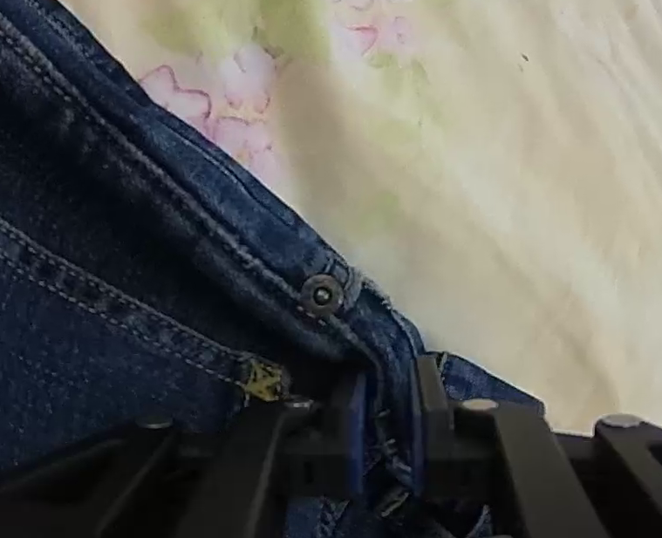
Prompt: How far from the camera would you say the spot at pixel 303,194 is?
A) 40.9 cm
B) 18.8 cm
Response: B

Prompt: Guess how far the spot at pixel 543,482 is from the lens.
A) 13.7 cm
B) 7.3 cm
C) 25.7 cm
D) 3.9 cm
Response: B

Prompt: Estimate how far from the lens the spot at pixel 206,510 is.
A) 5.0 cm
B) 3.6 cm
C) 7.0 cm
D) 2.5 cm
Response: C

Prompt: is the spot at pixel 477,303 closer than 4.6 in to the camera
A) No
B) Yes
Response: A

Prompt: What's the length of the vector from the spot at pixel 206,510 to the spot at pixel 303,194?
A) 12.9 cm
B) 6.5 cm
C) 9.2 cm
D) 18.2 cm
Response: A

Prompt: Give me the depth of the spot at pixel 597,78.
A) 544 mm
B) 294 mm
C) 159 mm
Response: B

